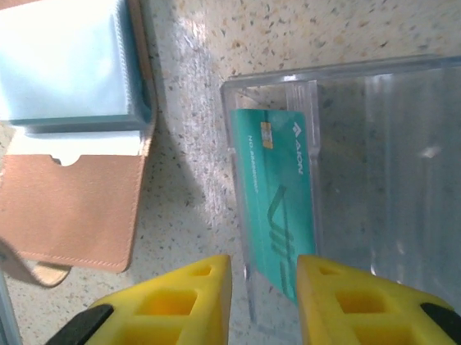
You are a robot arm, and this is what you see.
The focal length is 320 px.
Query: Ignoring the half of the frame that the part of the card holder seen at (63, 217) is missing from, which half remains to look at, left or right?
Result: left
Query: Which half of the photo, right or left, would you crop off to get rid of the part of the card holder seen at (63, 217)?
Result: left
